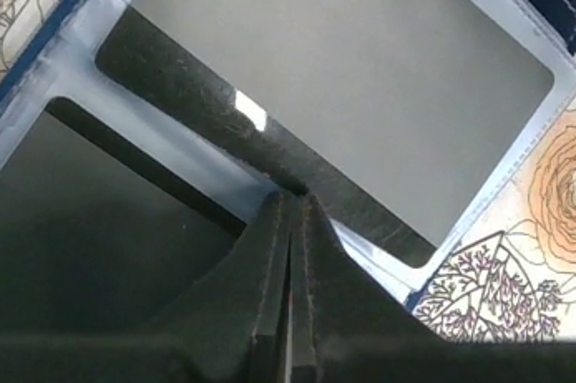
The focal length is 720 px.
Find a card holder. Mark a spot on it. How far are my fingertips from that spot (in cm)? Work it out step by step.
Where the fingertips would meet: pixel (293, 210), depth: about 14.9 cm
Card holder: pixel (312, 33), depth: about 14.3 cm
Forward = object depth - fingertip depth = 14.3 - 14.9 = -0.6 cm
Right of the fingertips: about 0.4 cm
Down from the fingertips: about -3.6 cm
Total distance = sqrt(forward^2 + right^2 + down^2) = sqrt((-0.6)^2 + 0.4^2 + (-3.6)^2) = 3.7 cm
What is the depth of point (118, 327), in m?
0.137
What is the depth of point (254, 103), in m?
0.141
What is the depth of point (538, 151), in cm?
18.4
